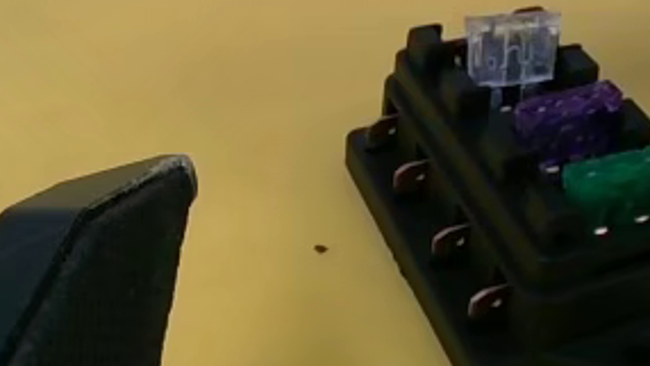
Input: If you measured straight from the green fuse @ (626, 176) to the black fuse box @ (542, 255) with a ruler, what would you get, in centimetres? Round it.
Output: Roughly 2 centimetres in a straight line.
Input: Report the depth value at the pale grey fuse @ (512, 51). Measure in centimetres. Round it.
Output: Somewhere near 17 centimetres.
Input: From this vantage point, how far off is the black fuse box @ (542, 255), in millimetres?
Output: The depth is 140 millimetres.
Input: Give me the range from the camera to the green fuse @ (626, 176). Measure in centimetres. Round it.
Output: Somewhere near 14 centimetres.
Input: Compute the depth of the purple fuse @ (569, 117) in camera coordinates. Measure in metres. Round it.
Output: It's 0.15 metres away.
